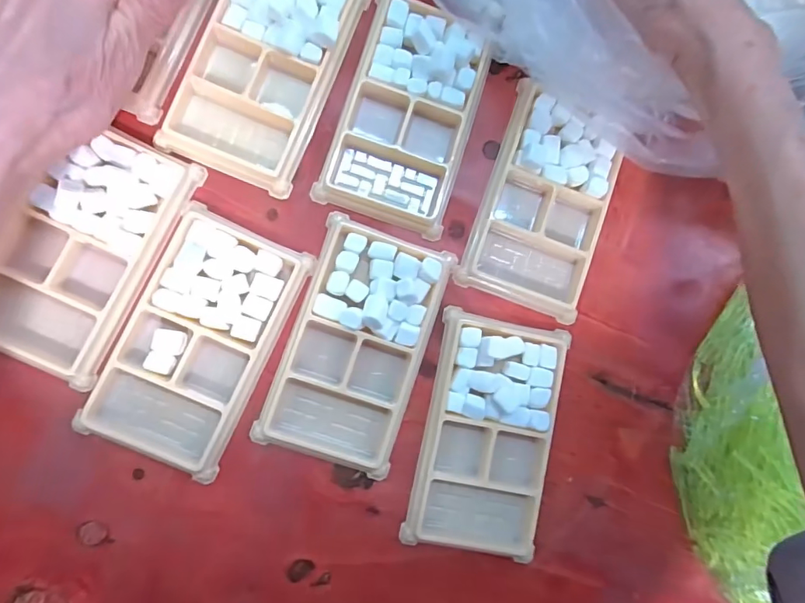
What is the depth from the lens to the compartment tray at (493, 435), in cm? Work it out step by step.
Edge pixels: (511, 323), (464, 549)
Actual size across the view ≈ 13.5 cm
Apparent size = √((511 − 464)² + (549 − 323)²) = 231 px
Focal length ≈ 480 px
Distance = focal length × actual size / apparent size = 480 × 13.5 / 231 = 28.1 cm
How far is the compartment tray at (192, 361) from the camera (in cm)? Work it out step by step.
Edge pixels: (242, 229), (139, 452)
Actual size across the view ≈ 13.7 cm
Apparent size = √((242 − 139)² + (452 − 229)²) = 246 px
Distance = focal length × actual size / apparent size = 480 × 13.7 / 246 = 26.7 cm
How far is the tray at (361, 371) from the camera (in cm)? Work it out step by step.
Edge pixels: (391, 235), (316, 456)
Actual size across the view ≈ 13.3 cm
Apparent size = √((391 − 316)² + (456 − 235)²) = 233 px
Distance = focal length × actual size / apparent size = 480 × 13.3 / 233 = 27.4 cm
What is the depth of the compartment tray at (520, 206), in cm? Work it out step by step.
Edge pixels: (529, 80), (458, 285)
Actual size across the view ≈ 13.3 cm
Apparent size = √((529 − 458)² + (285 − 80)²) = 217 px
Distance = focal length × actual size / apparent size = 480 × 13.3 / 217 = 29.4 cm
